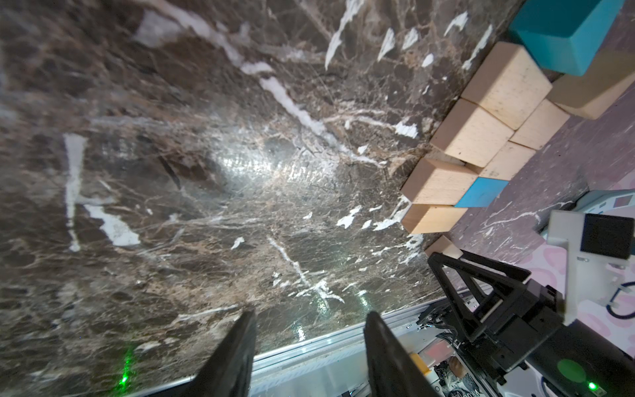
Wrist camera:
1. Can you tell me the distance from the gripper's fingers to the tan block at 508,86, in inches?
6.3 in.
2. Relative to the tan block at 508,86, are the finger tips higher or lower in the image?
In the image, the finger tips appear lower than the tan block at 508,86.
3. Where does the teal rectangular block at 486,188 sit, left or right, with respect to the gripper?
It's right for the teal rectangular block at 486,188.
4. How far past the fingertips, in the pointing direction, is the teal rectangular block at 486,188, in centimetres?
About 11.6 cm, forward only.
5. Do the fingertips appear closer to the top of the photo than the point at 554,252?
No.
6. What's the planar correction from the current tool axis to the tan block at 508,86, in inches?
Move 4.4 in right and 3.3 in up.
